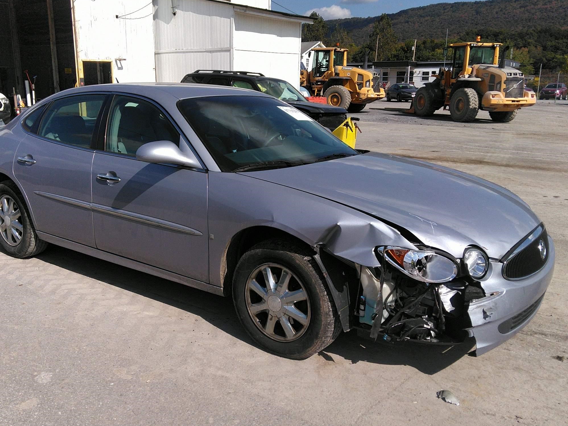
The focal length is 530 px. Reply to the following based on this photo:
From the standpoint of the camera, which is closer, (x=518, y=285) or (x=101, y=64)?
(x=518, y=285)

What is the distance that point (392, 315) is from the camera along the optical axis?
117 inches

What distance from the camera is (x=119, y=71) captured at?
63.3 ft

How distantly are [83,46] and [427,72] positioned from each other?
4762cm

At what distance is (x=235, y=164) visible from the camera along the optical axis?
359 cm

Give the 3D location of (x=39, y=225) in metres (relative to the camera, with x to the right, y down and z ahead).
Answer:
(-2.18, 0.11, 4.64)

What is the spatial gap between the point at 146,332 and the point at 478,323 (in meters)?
2.15

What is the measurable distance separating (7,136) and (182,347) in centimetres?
295

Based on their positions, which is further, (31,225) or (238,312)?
(31,225)

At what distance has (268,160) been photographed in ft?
12.3

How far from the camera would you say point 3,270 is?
4755mm

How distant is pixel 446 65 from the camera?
26380 mm

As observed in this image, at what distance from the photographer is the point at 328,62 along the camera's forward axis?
96.3ft

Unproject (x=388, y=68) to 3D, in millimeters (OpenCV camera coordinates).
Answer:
(12305, -16981, 63663)

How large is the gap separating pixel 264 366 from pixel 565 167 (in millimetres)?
10019

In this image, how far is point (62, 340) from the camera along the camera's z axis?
3518 millimetres

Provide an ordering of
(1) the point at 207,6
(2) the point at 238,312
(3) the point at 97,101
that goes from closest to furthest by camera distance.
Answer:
(2) the point at 238,312
(3) the point at 97,101
(1) the point at 207,6

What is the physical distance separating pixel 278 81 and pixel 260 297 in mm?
10297

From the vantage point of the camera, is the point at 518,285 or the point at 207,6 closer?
the point at 518,285

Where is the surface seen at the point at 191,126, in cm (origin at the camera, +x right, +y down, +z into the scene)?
(-66, -61, 376)

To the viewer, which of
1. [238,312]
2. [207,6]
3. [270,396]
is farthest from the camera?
[207,6]

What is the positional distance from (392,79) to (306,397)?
64068mm

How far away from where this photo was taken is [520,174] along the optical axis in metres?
10.1
